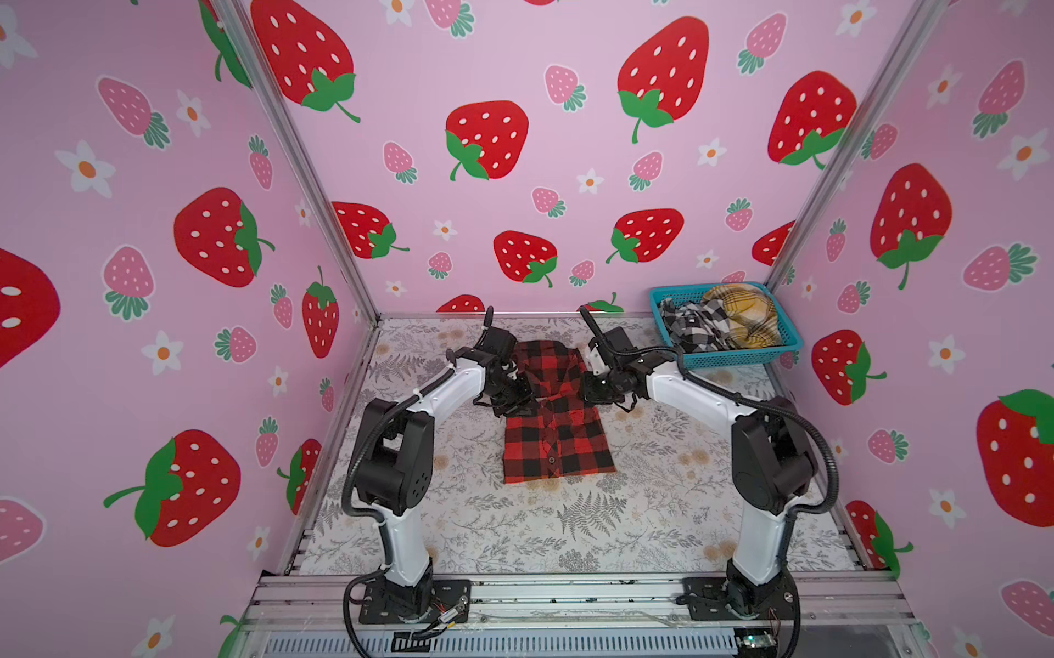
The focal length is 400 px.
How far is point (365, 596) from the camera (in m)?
0.757
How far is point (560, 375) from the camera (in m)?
1.067
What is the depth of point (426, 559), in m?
0.664
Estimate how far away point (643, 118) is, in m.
0.841
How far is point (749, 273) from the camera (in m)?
1.162
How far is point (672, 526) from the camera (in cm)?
84.3
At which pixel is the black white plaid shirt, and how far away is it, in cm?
(703, 327), 107.6 cm
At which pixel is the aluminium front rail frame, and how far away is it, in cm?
(292, 615), 74.0 cm
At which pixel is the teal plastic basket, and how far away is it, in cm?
(730, 324), 110.2 cm
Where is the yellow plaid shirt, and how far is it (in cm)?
(753, 320), 108.7 cm
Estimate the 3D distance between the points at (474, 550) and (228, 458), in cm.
47.9
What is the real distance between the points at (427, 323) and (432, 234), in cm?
27.8
